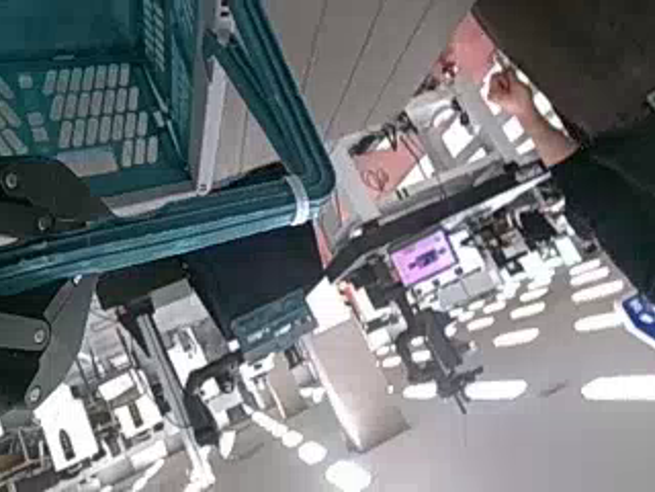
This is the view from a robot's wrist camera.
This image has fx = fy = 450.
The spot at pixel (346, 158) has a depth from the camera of 226 centimetres.
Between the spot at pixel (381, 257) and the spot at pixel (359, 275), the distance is 22 centimetres.
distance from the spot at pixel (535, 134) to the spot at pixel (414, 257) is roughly 135 centimetres
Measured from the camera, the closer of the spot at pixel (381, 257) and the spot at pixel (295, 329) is the spot at pixel (381, 257).
